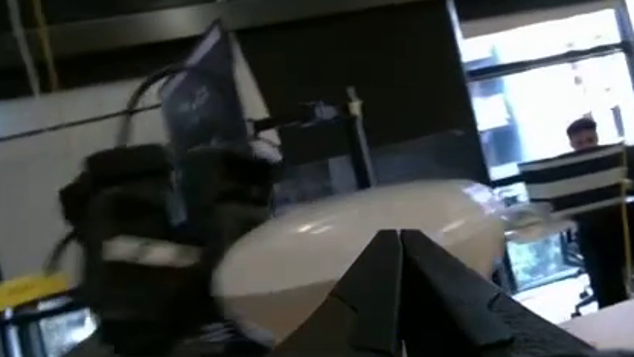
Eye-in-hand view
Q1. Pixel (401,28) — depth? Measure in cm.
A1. 333.2 cm

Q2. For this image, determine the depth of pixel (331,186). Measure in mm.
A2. 3213 mm

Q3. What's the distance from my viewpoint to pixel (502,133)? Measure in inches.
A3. 133.2 in

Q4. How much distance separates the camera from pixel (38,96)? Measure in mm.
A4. 2936 mm

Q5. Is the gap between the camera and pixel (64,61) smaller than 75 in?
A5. no

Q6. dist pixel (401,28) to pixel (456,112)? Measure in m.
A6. 0.689 m

